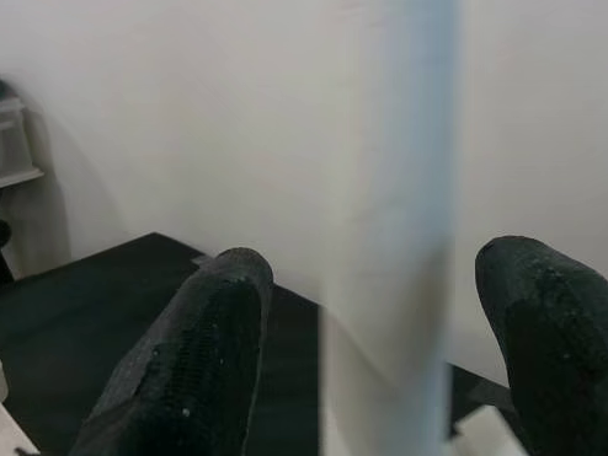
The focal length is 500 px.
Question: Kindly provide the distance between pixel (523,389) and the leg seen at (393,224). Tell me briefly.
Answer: ~3.4 cm

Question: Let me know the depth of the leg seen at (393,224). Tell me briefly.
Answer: 8.9 cm from the camera.

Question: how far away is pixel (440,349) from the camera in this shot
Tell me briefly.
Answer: Roughly 10.0 cm.

